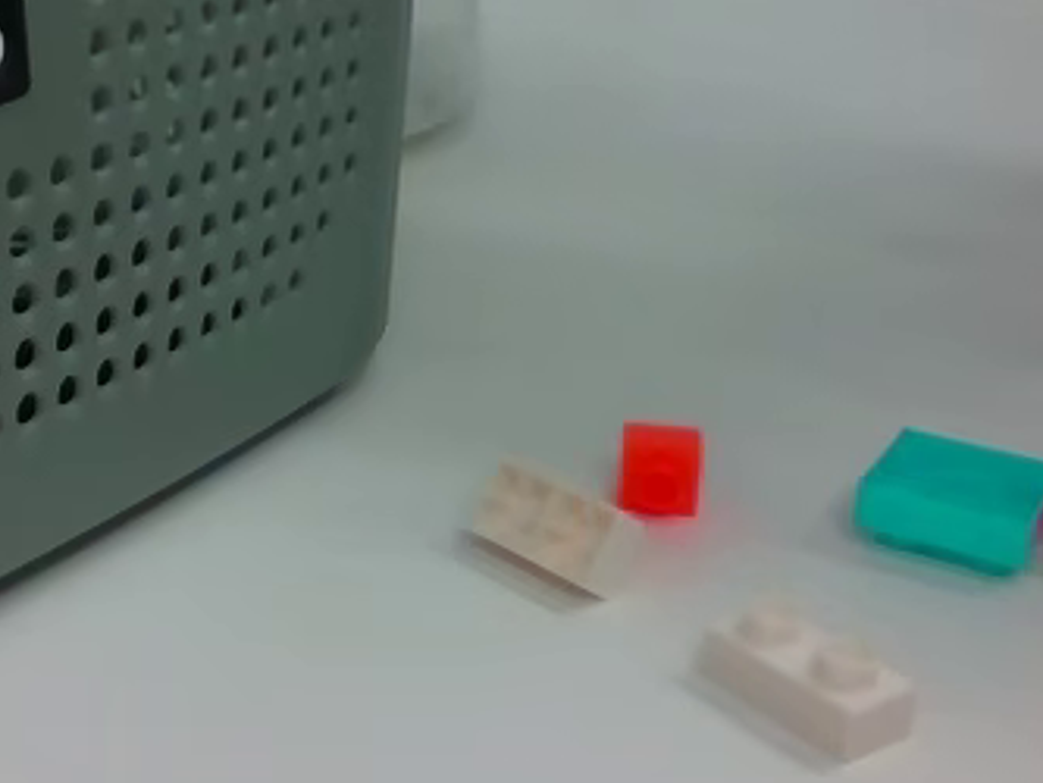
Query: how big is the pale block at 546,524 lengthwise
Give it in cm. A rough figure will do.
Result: I'd say 3 centimeters.
